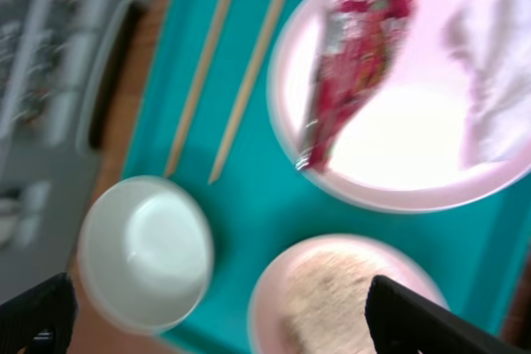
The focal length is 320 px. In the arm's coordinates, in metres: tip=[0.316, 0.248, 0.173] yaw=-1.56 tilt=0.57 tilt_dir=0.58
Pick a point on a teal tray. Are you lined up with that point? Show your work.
Teal tray: at (267, 210)
Spot straight below the gripper: (291, 226)
Error right in the picture ≈ -0.019 m
Error up in the picture ≈ 0.012 m
Picture right, in the arm's axes = (cos(yaw), sin(yaw)) = (cos(-1.56), sin(-1.56)) = (0.011, -1.000)
Picture up, in the arm's axes = (-sin(yaw), cos(yaw)) = (1.000, 0.011)
Move = error right × picture right + error up × picture up = -0.019 × (0.011, -1.000) + 0.012 × (1.000, 0.011) = (0.012, 0.019) m
New position = tip + move = (0.316, 0.248) + (0.012, 0.019) = (0.328, 0.267) m
Distance to move = √(0.012² + 0.019²) = 0.022 m
Lined up (within 0.02 m)? 0.022 ≥ 0.02, so no
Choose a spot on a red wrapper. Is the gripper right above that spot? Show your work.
Red wrapper: at (365, 25)
Spot straight below the gripper: (291, 226)
Error right in the picture ≈ 0.056 m
Error up in the picture ≈ 0.148 m
Picture right, in the arm's axes = (cos(yaw), sin(yaw)) = (cos(-1.56), sin(-1.56)) = (0.011, -1.000)
Picture up, in the arm's axes = (-sin(yaw), cos(yaw)) = (1.000, 0.011)
Move = error right × picture right + error up × picture up = 0.056 × (0.011, -1.000) + 0.148 × (1.000, 0.011) = (0.149, -0.054) m
New position = tip + move = (0.316, 0.248) + (0.149, -0.054) = (0.465, 0.194) m
Distance to move = √(0.149² + (-0.054)²) = 0.158 m
Lined up (within 0.02 m)? 0.158 ≥ 0.02, so no
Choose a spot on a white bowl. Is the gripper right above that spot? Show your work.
White bowl: at (146, 250)
Spot straight below the gripper: (291, 226)
Error right in the picture ≈ -0.132 m
Error up in the picture ≈ -0.029 m
Picture right, in the arm's axes = (cos(yaw), sin(yaw)) = (cos(-1.56), sin(-1.56)) = (0.011, -1.000)
Picture up, in the arm's axes = (-sin(yaw), cos(yaw)) = (1.000, 0.011)
Move = error right × picture right + error up × picture up = -0.132 × (0.011, -1.000) + (-0.029) × (1.000, 0.011) = (-0.030, 0.132) m
New position = tip + move = (0.316, 0.248) + (-0.030, 0.132) = (0.286, 0.380) m
Distance to move = √((-0.030)² + 0.132²) = 0.135 m
Lined up (within 0.02 m)? 0.135 ≥ 0.02, so no
